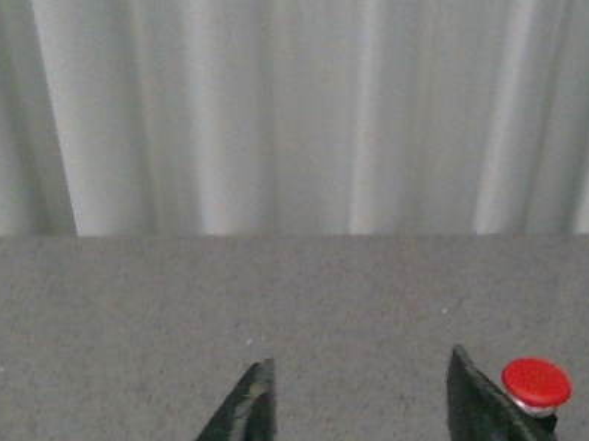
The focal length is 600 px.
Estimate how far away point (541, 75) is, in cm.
58.1
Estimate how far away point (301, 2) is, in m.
0.557
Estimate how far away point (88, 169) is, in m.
0.618
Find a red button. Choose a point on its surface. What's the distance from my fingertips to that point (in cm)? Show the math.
Where the fingertips would meet: at (357, 356), depth ≈ 10.2 cm
Red button: at (534, 381), depth ≈ 33.9 cm
Forward = object depth - fingertip depth = 33.9 - 10.2 = 23.7 cm
Right of the fingertips ≈ 12.5 cm
Down from the fingertips ≈ 5.8 cm
Distance = √(forward² + right² + down²) = √(23.7² + 12.5² + 5.8²) = 27.4 cm
